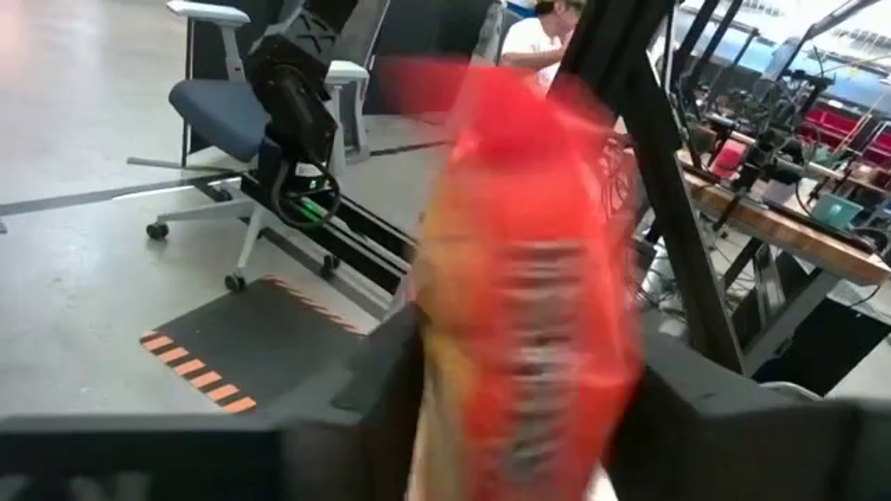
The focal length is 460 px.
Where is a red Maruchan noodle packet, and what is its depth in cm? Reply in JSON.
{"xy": [521, 270], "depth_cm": 7.7}
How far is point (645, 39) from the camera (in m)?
0.25
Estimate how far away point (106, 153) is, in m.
2.12
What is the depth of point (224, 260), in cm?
173.2
